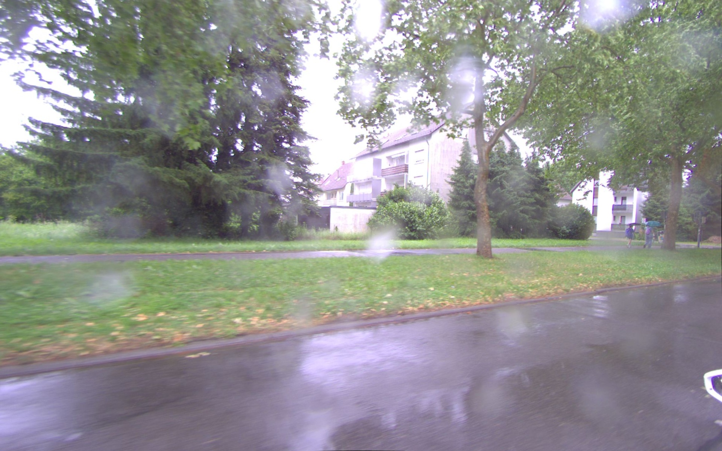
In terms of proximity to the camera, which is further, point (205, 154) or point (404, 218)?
point (404, 218)

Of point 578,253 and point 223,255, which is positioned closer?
point 223,255

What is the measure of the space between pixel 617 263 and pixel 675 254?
7.82 metres

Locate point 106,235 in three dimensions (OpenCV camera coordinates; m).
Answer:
(-13.34, 0.34, 19.21)

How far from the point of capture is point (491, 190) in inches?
1402

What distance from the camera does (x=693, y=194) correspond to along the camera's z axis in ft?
179

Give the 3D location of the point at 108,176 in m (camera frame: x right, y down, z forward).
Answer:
(-10.51, -2.06, 15.25)

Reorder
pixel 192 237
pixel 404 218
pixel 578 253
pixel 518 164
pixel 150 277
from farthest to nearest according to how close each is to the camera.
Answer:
pixel 518 164 > pixel 404 218 > pixel 192 237 > pixel 578 253 > pixel 150 277

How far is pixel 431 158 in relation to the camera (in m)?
39.2

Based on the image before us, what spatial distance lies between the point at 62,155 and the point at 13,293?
13156 millimetres

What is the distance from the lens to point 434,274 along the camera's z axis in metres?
9.07

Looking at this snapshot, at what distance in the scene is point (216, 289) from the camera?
674 cm

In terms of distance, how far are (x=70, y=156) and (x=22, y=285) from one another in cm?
1287

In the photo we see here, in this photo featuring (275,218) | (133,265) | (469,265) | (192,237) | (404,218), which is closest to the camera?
(133,265)

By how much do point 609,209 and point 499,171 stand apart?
32.1 meters

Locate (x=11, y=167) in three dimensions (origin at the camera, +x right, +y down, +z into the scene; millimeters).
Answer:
(-29313, -4830, 30828)

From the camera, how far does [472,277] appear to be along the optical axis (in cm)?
881

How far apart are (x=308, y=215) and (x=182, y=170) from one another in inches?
535

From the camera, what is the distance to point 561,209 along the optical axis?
40.5m

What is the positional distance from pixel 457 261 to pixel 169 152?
18547 millimetres

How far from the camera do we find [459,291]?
745 cm

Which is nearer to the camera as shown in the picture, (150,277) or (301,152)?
(150,277)

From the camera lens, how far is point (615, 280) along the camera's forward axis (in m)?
9.96
